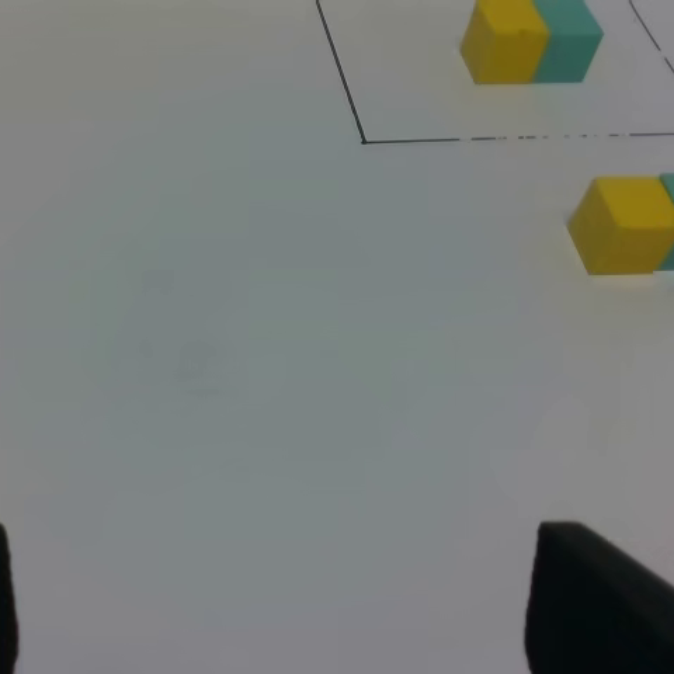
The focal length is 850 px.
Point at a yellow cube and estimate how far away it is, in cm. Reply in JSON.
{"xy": [625, 223], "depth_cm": 46.7}
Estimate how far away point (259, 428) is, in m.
0.411
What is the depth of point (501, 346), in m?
0.452
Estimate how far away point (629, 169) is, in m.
0.547
